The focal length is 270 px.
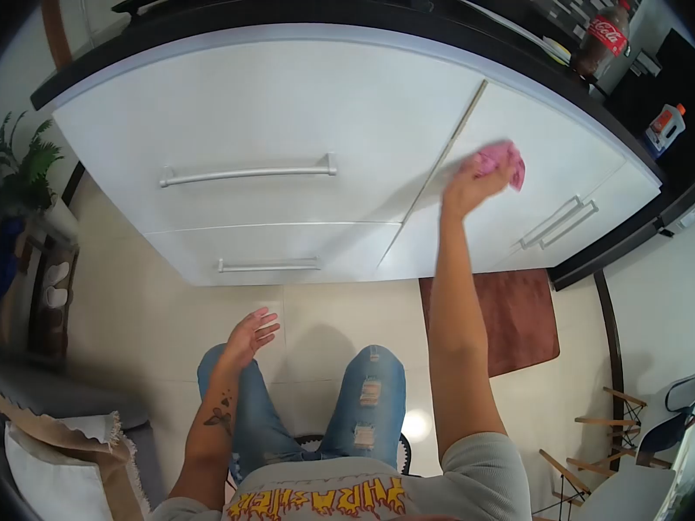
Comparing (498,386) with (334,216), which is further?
(498,386)

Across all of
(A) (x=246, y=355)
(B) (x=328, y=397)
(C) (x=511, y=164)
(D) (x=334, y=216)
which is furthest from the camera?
(B) (x=328, y=397)

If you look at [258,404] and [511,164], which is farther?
[258,404]

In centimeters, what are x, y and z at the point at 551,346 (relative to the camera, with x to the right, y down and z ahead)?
(96.3, 40.3, 94.1)

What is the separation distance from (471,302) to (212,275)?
0.603 metres

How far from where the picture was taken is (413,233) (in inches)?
23.94

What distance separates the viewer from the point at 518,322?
96.2 centimetres

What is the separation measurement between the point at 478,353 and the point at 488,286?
85.5cm

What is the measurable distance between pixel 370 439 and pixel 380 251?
18.10 inches

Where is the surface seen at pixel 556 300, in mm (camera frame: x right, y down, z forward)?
(1091, 200, 1066)

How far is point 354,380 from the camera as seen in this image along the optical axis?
1.966 ft

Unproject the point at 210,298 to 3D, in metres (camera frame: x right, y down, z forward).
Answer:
(-0.452, 0.124, 0.796)

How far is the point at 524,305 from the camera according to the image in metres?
1.011

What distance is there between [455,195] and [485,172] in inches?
2.60

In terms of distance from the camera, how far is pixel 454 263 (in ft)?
1.217

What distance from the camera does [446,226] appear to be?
1.280ft

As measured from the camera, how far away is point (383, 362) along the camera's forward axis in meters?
0.620

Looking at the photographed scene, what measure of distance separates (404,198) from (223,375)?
46.6 centimetres

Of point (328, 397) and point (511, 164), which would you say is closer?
point (511, 164)

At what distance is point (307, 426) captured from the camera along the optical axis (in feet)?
2.421

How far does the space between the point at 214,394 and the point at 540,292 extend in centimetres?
137.4

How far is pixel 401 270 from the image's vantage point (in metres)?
0.770

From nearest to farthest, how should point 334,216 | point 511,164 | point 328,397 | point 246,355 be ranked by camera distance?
point 511,164 → point 246,355 → point 334,216 → point 328,397
